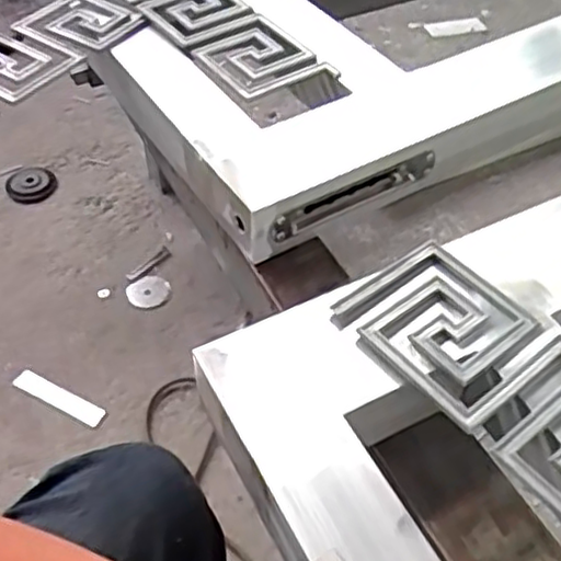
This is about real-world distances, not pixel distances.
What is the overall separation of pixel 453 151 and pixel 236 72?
260 mm

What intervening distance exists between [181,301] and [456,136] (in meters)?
0.621

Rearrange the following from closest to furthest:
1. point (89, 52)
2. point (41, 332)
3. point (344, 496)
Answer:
1. point (344, 496)
2. point (89, 52)
3. point (41, 332)

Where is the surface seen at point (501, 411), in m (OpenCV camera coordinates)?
(0.154, 0.091, 0.518)

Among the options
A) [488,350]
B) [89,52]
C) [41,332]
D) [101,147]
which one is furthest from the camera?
[101,147]

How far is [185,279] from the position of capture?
125.7 cm

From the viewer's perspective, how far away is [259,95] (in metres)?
0.796

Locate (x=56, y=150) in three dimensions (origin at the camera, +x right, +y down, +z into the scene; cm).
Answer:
(-45.9, -26.6, 147.3)

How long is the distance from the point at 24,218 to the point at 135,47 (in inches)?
24.01

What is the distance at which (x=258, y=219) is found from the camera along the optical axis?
67.3cm

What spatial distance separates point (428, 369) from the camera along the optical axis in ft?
1.801

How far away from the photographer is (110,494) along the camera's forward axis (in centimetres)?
50.6

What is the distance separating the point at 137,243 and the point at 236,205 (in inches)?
25.51

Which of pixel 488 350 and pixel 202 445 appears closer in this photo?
pixel 488 350

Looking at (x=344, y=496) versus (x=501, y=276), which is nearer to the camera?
(x=344, y=496)

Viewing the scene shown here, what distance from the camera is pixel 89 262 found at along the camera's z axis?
1280mm

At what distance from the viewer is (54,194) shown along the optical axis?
1.416 m

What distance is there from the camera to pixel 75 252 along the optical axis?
1295 mm

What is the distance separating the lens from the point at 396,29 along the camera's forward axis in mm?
1857

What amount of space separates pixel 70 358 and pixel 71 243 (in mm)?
248

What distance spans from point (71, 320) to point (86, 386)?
0.489 ft

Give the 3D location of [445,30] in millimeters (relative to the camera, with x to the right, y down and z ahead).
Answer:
(451, -685, 1976)

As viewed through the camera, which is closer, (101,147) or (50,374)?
(50,374)
